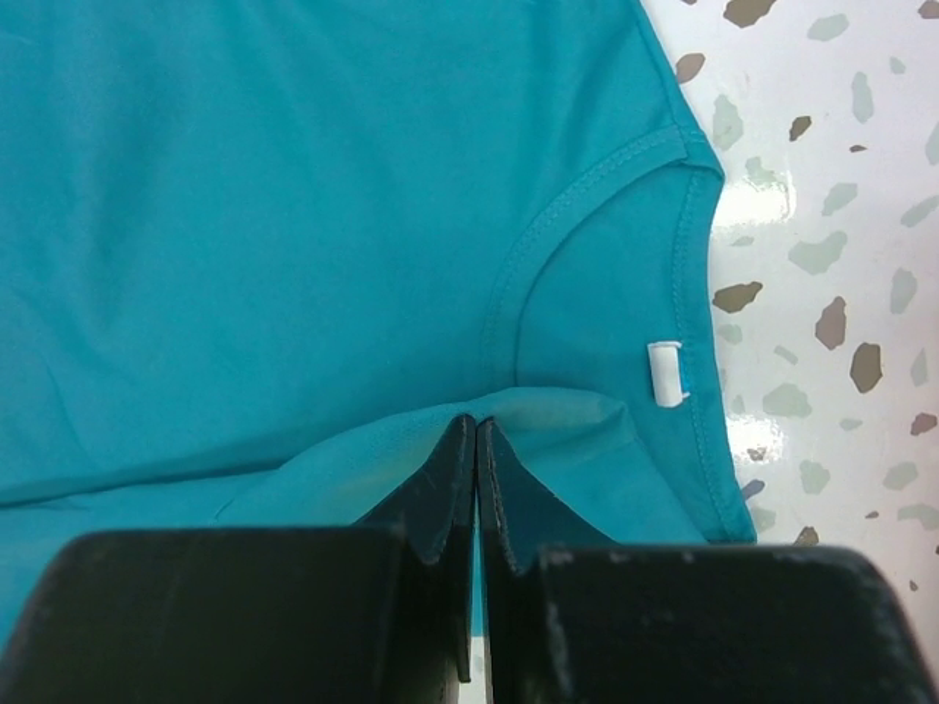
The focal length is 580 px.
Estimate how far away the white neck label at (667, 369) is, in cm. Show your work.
Physical span: about 2.8 cm
Opposite edges: (663, 340), (674, 407)
Apparent span = sqrt((674 - 663)^2 + (407 - 340)^2) = 68 px
Depth = focal length * physical span / apparent span = 580 * 2.8 / 68 = 23.9 cm
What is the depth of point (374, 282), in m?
0.242
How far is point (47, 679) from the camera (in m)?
0.029
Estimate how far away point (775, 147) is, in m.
0.219
